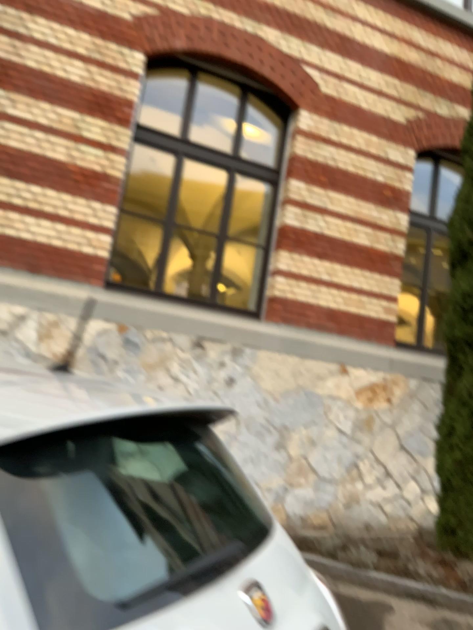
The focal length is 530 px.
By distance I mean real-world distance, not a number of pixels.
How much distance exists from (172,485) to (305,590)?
0.57m

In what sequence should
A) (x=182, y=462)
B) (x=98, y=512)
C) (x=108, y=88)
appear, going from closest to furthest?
1. (x=98, y=512)
2. (x=182, y=462)
3. (x=108, y=88)

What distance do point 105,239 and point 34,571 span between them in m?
4.23

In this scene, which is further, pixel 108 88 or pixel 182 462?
pixel 108 88

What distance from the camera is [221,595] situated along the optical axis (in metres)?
1.15

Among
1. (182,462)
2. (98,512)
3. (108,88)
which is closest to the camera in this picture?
(98,512)

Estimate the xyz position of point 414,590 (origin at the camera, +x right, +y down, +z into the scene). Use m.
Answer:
(1.30, 2.06, 3.89)

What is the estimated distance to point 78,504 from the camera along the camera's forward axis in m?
1.04

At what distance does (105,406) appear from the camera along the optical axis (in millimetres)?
1156

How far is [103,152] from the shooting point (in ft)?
16.1

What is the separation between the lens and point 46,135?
15.5ft

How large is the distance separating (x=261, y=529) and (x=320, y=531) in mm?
3402

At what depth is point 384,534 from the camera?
14.6 feet

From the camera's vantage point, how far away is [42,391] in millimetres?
1156

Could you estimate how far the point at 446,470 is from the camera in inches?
171

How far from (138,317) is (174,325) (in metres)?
0.37

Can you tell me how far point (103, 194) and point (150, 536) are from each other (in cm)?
419

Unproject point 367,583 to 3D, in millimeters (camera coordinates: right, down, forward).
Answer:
(976, 2044, 3963)

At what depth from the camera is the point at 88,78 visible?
4.87 m

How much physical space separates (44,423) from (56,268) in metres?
3.92

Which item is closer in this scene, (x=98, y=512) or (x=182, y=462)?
(x=98, y=512)

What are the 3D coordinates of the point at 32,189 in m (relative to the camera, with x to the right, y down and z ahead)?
(-1.77, -1.03, 4.65)
